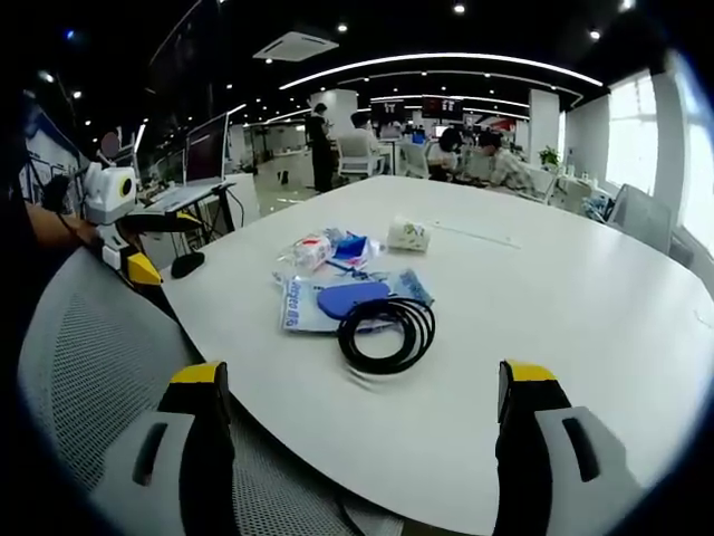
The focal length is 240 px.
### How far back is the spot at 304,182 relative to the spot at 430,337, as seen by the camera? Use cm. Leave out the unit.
443.4

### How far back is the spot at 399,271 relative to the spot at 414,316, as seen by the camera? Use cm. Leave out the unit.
10.8

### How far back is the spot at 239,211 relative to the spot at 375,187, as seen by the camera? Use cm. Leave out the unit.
92.5

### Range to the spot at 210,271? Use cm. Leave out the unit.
45.1

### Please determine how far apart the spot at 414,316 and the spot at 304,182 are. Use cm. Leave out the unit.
491.6

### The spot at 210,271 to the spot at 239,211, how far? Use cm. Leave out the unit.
176.8

